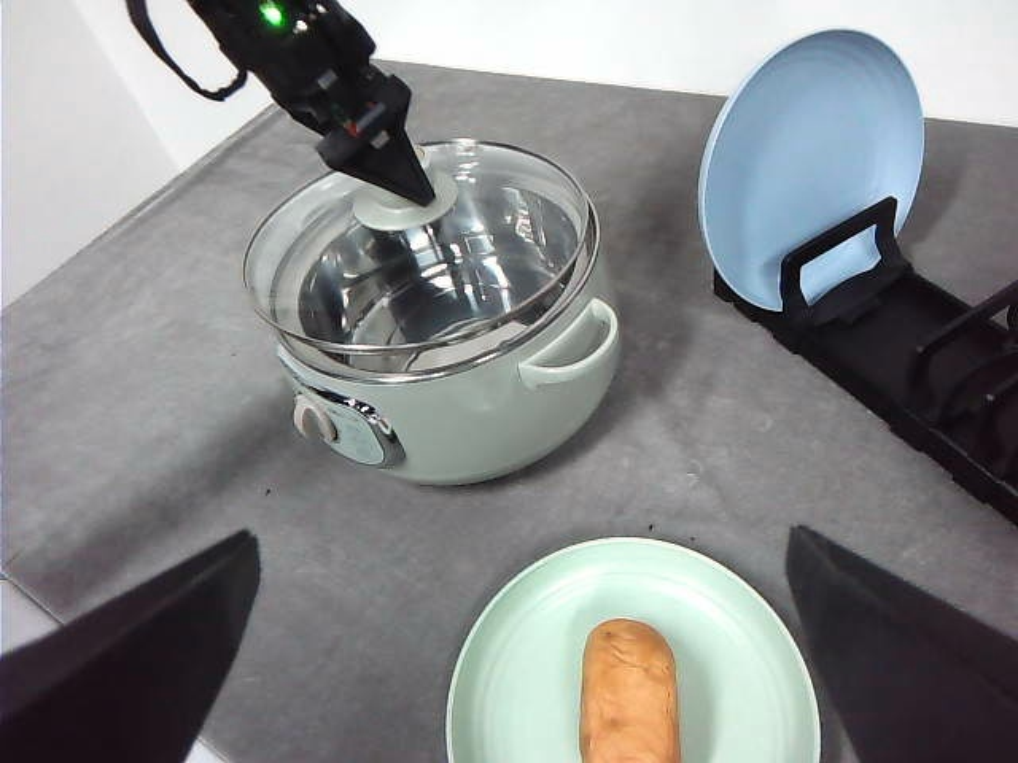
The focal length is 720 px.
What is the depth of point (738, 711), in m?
0.396
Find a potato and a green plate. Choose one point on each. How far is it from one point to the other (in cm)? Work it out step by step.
Potato: pixel (627, 695), depth: about 36.6 cm
Green plate: pixel (509, 670), depth: about 43.2 cm
Gap in the image plane: about 6.2 cm
Depth gap = 43.2 - 36.6 = 6.6 cm
Distance = sqrt(gap in the image plane^2 + depth gap^2) = sqrt(6.2^2 + 6.6^2) = 9.1 cm
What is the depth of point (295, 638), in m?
0.484
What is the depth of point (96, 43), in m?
1.393
